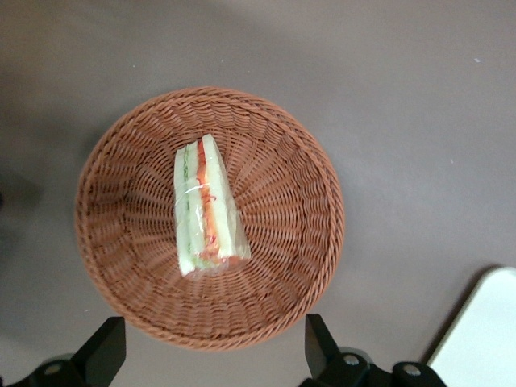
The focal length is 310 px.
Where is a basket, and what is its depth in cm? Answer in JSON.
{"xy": [284, 181], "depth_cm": 37.3}
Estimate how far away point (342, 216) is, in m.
0.337
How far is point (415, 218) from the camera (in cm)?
39.5
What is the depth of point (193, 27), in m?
0.359
